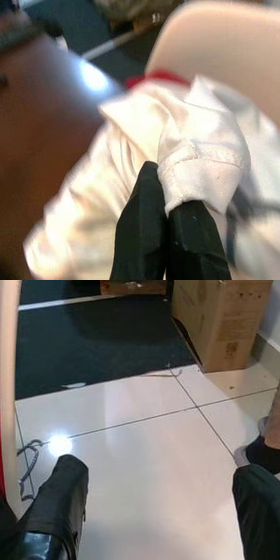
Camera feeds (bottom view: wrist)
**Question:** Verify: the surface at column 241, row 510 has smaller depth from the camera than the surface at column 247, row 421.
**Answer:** Yep

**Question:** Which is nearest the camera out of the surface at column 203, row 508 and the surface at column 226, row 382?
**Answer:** surface at column 203, row 508

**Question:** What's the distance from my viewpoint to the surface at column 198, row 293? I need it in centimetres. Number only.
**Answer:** 134.6

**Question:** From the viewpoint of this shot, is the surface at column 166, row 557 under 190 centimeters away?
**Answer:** Yep

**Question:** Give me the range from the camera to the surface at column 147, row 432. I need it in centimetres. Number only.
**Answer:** 115.7

